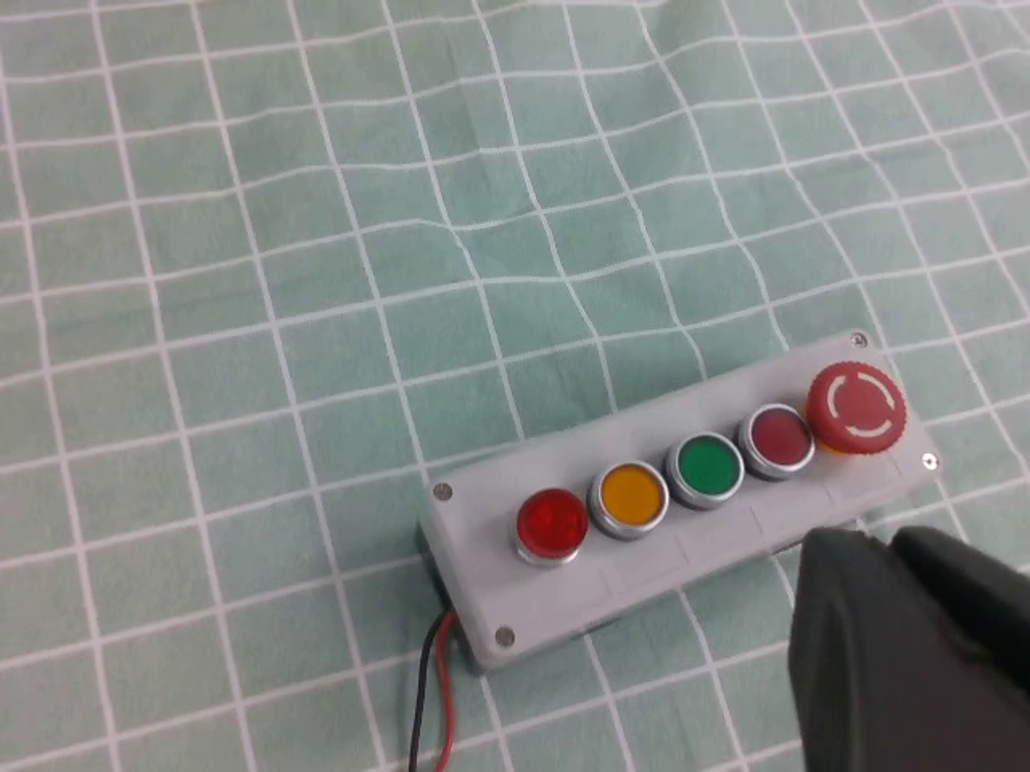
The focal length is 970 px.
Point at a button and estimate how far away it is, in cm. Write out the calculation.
Pixel: (856, 406)
Edges: (807, 408), (905, 408)
Span in the image = 905 - 807 = 98 px
Actual span ≈ 3.8 cm
Distance from the camera = focal length · actual span / span in the image = 970 · 3.8 / 98 = 37.6 cm
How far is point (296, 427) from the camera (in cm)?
42.9
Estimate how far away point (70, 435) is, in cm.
41.4
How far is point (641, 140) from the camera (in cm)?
51.7
